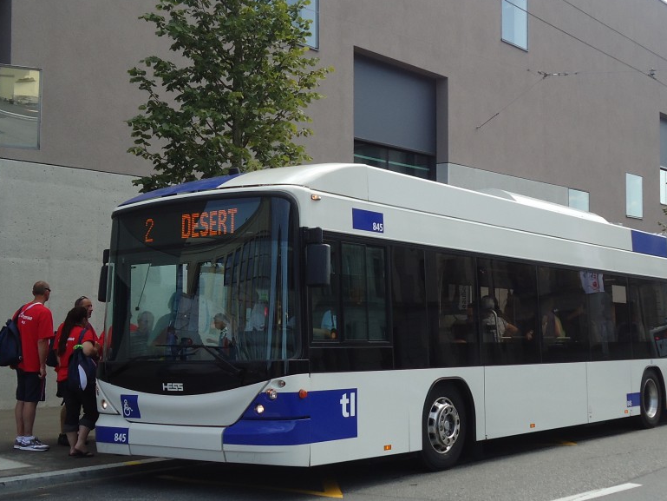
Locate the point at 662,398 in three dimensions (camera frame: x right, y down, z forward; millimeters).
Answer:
(5341, 2401, 14789)

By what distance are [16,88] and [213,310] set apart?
346cm

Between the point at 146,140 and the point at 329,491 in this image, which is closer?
the point at 329,491

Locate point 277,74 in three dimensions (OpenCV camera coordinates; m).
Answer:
(-0.74, -2.32, 12.35)

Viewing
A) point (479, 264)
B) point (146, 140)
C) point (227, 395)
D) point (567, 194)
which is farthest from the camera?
point (567, 194)

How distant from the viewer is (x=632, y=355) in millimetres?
13849

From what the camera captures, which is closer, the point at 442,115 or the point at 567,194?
the point at 442,115

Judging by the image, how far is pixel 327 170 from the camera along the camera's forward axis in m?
8.80

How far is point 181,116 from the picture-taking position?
1192 centimetres

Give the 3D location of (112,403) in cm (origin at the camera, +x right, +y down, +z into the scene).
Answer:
(-212, 147, 915)

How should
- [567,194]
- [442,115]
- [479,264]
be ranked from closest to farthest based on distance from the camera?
[479,264] → [442,115] → [567,194]

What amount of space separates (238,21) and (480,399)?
558 cm

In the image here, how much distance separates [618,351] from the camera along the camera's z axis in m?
13.5

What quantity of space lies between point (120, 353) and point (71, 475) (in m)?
1.39

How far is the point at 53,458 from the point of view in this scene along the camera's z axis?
10.4 metres

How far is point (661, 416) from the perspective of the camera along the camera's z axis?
1481 centimetres

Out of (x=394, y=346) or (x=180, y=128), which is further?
(x=180, y=128)

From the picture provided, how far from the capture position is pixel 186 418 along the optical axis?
27.9ft

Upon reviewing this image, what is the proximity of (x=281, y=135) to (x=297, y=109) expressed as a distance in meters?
0.58

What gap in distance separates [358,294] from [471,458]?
3304 millimetres

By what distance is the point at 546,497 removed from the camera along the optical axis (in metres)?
8.22

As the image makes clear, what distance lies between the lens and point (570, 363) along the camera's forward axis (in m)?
12.2

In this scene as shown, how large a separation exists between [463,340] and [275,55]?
189 inches
